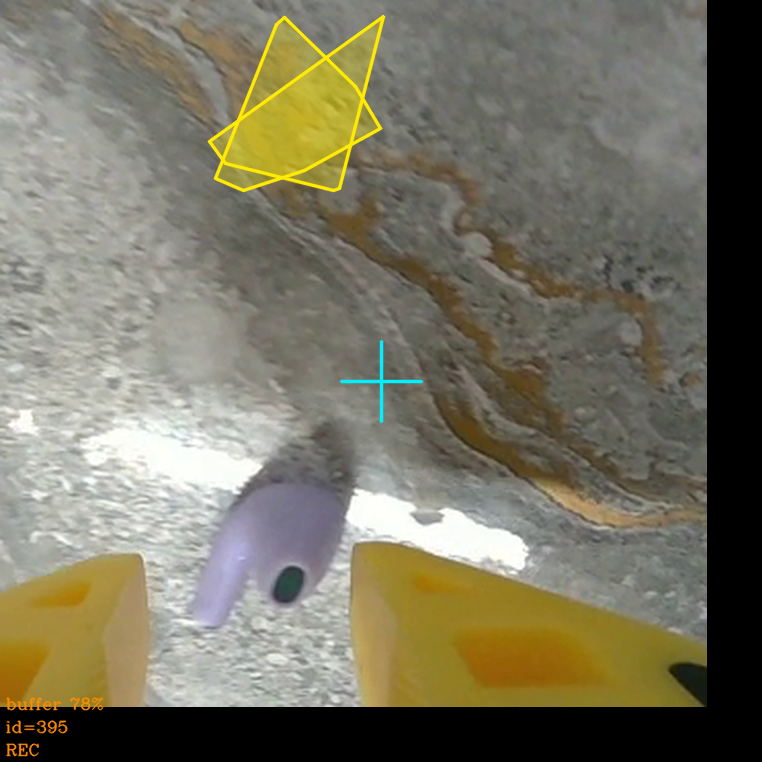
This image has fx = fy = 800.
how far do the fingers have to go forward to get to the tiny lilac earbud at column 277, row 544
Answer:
approx. 14 mm
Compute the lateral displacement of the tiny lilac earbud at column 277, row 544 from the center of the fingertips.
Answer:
right by 4 mm
